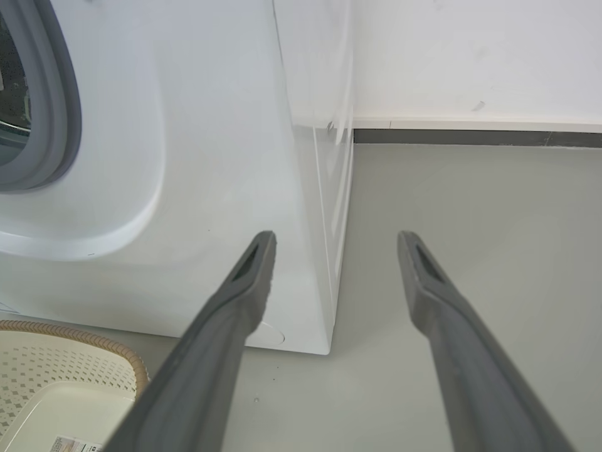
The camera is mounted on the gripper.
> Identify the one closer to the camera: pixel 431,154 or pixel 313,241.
pixel 313,241
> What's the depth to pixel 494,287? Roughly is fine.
approx. 496 mm
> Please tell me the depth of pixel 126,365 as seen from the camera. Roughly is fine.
approx. 369 mm
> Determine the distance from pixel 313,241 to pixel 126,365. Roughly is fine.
approx. 279 mm
